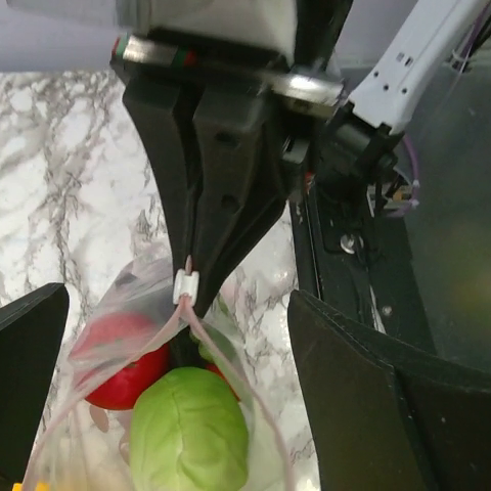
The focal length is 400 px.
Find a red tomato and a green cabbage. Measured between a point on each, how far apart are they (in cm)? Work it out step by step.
Red tomato: at (119, 393), depth ≈ 29.3 cm
Green cabbage: at (189, 430), depth ≈ 24.2 cm
Offset across the image ≈ 5.2 cm
Depth offset = 29.3 - 24.2 = 5.1 cm
Total distance = √(offset across the image² + depth offset²) = √(5.2² + 5.1²) = 7.3 cm
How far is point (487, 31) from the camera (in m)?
0.637
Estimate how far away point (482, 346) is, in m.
0.469
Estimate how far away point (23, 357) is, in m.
0.113
